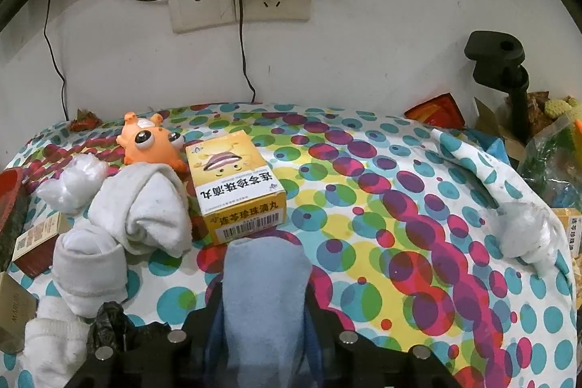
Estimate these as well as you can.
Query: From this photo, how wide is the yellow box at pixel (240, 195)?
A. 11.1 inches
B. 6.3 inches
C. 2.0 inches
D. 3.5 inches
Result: C. 2.0 inches
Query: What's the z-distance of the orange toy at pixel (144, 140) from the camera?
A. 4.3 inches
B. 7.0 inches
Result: B. 7.0 inches
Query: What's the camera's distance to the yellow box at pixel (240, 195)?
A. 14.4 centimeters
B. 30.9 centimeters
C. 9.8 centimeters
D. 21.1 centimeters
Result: A. 14.4 centimeters
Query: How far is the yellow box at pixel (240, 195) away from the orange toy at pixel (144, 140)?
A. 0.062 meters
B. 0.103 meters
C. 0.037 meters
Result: B. 0.103 meters
